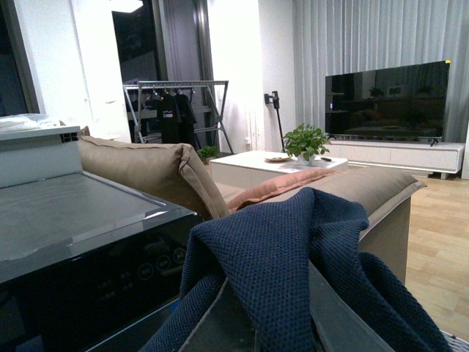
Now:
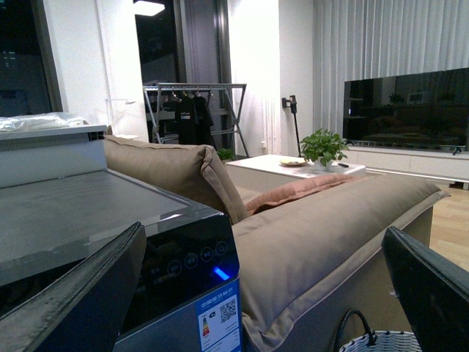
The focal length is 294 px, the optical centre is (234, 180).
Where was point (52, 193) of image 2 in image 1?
[21, 199]
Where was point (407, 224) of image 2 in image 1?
[385, 215]
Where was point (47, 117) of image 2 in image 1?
[15, 119]
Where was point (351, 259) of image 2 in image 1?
hidden
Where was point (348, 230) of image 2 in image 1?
hidden
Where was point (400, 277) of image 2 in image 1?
on the gripper
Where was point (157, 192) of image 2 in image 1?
[131, 193]
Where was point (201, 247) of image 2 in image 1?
[173, 248]
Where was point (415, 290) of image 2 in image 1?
on the gripper
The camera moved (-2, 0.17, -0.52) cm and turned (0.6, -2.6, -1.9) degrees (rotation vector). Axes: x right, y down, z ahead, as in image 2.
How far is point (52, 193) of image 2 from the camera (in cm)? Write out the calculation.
Same point in image 1: (21, 199)
Lens distortion: small
Corrected for the turn = (21, 199) rotated by (-0.6, 2.6, 1.9) degrees = (40, 195)
Parallax in x = 40 - 52 = -12 px
Pixels from centre = 40 - 234 = -194 px
Depth = (focal length * move right - pixels from centre * move ahead) / parallax = (294 * (-2) - (-194) * (-0.52)) / (-12) = (-588 - 100.88) / (-12) = -688.88 / (-12) = 57.4 cm
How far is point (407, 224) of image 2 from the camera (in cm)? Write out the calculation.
Same point in image 1: (385, 215)
Lens distortion: small
Corrected for the turn = (385, 215) rotated by (-0.6, 2.6, 1.9) degrees = (401, 224)
Parallax in x = 401 - 407 = -6 px, too small to triangulate
Depth by eye ≈ 88.8 cm
